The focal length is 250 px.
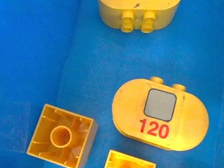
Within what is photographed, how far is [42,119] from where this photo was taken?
5.94 inches

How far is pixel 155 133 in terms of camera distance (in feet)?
0.509

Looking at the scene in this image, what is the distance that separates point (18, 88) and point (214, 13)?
16.9cm

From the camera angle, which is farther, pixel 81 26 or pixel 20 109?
pixel 81 26

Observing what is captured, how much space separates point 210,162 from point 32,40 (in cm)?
15.0

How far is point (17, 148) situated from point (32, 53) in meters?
0.052

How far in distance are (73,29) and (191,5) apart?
0.332ft

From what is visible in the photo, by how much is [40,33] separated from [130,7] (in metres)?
0.071

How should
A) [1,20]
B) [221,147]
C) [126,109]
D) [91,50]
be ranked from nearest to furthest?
[1,20], [126,109], [221,147], [91,50]

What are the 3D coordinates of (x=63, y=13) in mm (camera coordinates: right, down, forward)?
(-33, -49, 174)

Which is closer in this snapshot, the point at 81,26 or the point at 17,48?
the point at 17,48

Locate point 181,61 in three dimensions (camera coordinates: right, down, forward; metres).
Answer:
(0.056, -0.018, 0.201)

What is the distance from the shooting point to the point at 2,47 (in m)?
0.106

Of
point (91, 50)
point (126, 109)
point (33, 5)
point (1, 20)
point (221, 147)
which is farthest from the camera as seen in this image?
point (91, 50)

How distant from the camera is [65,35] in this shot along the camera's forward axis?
0.613 feet

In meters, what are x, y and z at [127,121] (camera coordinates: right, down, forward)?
(0.010, 0.024, 0.158)

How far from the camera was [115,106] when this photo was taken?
0.160 metres

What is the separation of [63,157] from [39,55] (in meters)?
0.064

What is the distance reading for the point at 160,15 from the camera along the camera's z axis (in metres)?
0.188

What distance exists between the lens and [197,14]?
21.0 centimetres

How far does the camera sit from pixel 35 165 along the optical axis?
165 millimetres

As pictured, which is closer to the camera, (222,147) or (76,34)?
(222,147)

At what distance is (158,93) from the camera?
0.528 ft
